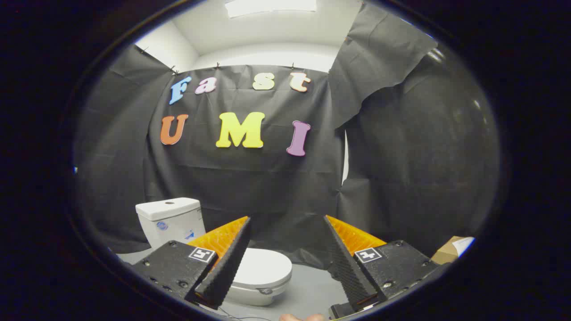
Q: Estimate how far from the lens the surface at 395,152 is.
A: 46.2 cm
Q: The surface at 260,88 and the surface at 374,73: which of them is farther from the lens?
A: the surface at 260,88
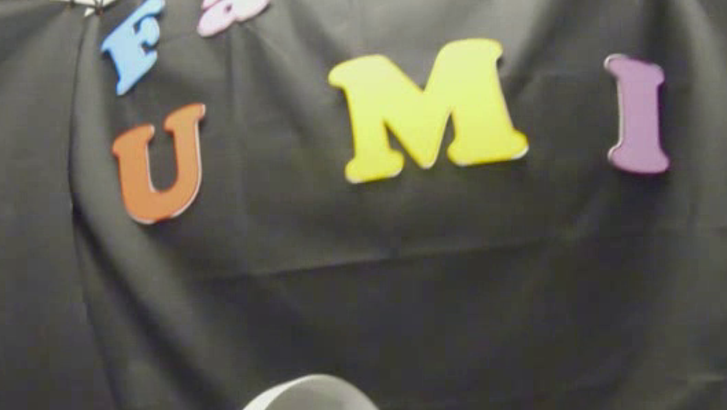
Q: Estimate how far from the lens the surface at 356,99 is.
A: 98.1 cm
Q: The surface at 656,114 and the surface at 131,296: which of them is farther from the lens?
A: the surface at 131,296
